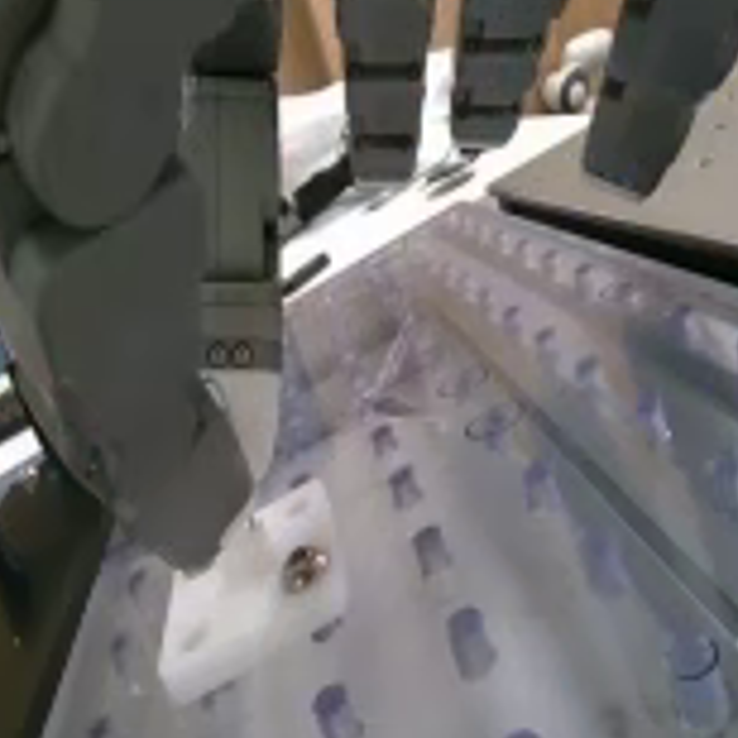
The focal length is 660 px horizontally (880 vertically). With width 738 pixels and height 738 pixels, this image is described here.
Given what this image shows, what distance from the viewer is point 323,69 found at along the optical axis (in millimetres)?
2463

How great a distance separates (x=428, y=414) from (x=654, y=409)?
0.061 metres

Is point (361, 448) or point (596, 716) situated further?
point (361, 448)

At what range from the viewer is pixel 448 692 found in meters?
0.103

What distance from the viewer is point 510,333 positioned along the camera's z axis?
0.197 metres

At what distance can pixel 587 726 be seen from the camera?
0.290ft

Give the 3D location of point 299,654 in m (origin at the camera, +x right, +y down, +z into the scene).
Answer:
(-0.013, 0.041, 0.125)

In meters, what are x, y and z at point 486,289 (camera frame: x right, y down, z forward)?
(0.041, -0.021, 0.235)

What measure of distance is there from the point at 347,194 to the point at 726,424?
0.929 meters

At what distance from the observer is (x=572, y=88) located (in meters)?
2.402

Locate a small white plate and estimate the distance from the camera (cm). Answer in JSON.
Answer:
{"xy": [294, 572], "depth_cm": 13.1}

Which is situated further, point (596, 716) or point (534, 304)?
point (534, 304)

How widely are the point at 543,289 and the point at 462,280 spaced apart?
48 mm

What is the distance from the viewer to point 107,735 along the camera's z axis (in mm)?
130

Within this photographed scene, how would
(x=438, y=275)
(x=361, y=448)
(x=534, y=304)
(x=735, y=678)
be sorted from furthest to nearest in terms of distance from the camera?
(x=438, y=275) > (x=534, y=304) > (x=361, y=448) > (x=735, y=678)

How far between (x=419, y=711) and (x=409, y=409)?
0.090m

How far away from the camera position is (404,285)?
287 millimetres

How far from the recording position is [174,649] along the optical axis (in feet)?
0.426
